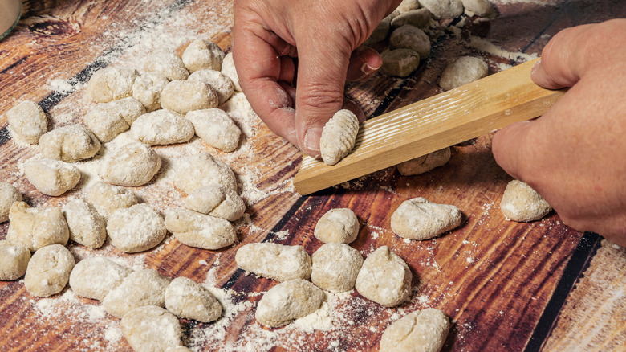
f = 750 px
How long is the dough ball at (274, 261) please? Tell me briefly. 3.3 centimetres end to end.
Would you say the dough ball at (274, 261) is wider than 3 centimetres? No.
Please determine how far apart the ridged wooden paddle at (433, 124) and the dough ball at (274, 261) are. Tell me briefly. About 9.0 centimetres.
